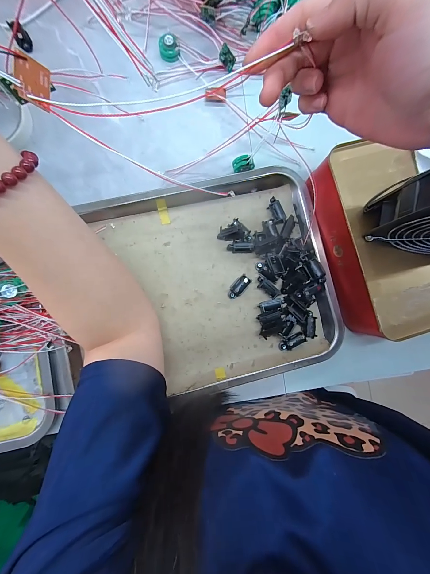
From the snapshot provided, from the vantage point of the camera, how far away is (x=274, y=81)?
6.22 inches

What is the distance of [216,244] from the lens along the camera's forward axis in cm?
32.9

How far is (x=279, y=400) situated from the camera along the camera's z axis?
0.30 meters

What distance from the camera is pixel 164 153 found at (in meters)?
0.33

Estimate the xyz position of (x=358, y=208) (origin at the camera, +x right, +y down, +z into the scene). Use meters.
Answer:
(0.169, -0.092, 0.287)

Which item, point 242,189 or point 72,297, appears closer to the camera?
point 72,297

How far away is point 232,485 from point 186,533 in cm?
3.9

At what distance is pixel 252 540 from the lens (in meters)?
0.15

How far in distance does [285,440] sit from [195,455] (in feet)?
0.25

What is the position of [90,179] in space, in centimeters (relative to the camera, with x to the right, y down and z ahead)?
(-16.6, -14.4, 32.7)

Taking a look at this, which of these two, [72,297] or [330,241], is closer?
[72,297]

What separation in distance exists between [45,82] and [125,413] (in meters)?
0.24

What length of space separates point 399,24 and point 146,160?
28.5cm

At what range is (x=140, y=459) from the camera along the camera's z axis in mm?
189

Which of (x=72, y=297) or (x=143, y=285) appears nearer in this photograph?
(x=72, y=297)

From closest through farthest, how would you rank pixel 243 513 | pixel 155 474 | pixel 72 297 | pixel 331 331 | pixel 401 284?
pixel 243 513
pixel 155 474
pixel 72 297
pixel 401 284
pixel 331 331

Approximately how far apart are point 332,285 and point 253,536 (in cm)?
26.5

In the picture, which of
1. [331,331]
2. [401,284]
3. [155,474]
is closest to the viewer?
[155,474]

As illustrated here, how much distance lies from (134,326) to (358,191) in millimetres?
298

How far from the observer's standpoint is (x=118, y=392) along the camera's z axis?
0.703 feet

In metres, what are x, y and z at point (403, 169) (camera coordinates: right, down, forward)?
(0.226, -0.140, 0.293)

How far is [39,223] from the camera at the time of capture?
168 mm

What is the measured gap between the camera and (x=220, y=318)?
0.33 metres
